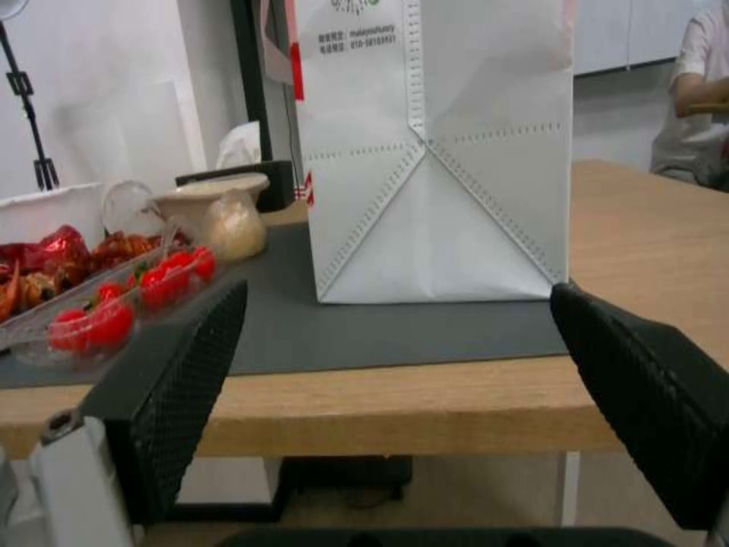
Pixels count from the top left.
Which is closer: the spot at pixel (427, 439), the spot at pixel (389, 343)? Return JSON.
=> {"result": "spot at pixel (427, 439)"}
What depth does the camera see the spot at pixel (449, 396) at in centimetres? Return JSON.
=> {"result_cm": 18.7}
Assess if the spot at pixel (112, 180) is at a larger distance from the camera than the spot at pixel (87, 254). Return JSON.
=> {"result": true}
For this image, determine the depth of the spot at pixel (405, 475). In centimetres, please. Return JSON.
=> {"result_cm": 108.9}
Estimate how far from the lens the spot at pixel (643, 104) is. In centimetres, please. Return JSON.
=> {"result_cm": 254.0}
